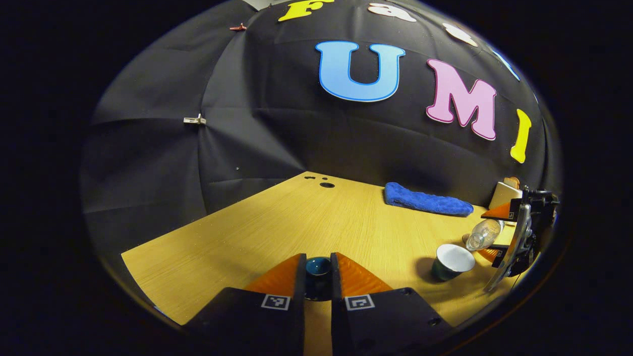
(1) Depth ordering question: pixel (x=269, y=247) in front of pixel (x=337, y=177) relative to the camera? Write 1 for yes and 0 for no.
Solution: 1
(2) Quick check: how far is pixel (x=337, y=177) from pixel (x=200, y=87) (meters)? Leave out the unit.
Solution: 0.73
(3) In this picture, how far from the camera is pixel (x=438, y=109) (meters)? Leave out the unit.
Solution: 0.39
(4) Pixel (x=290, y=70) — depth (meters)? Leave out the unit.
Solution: 0.50
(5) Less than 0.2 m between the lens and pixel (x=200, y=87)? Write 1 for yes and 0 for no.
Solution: 0
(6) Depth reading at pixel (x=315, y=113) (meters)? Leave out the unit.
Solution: 0.57
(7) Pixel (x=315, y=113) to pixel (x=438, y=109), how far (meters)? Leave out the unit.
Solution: 0.46
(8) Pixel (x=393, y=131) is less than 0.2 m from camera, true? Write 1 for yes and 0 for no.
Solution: 0
